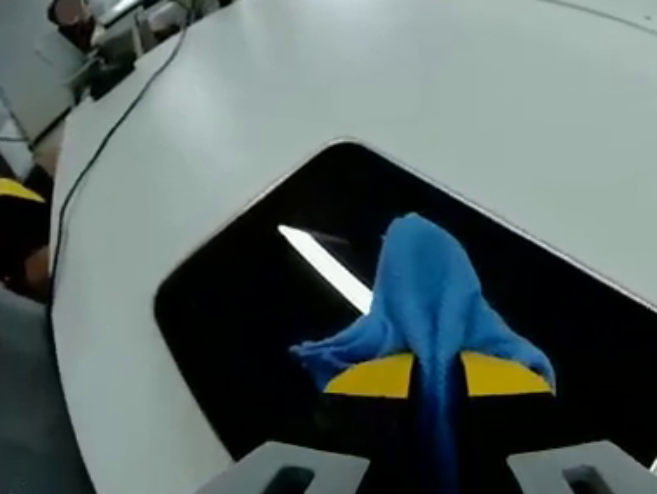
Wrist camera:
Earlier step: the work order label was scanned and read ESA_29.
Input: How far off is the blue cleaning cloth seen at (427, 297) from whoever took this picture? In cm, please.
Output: around 12.2 centimetres
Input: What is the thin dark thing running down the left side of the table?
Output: It is a black cable.
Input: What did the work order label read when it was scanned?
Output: The work order label read ESA_29.
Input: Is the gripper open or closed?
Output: The gripper is mostly closed, with its fingers pinching the item between them.
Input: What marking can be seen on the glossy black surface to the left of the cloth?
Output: There is a bright white streak that looks like a reflection of a light.
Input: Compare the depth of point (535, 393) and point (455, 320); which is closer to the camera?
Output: point (535, 393)
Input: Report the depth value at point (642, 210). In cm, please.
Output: around 13.1 centimetres
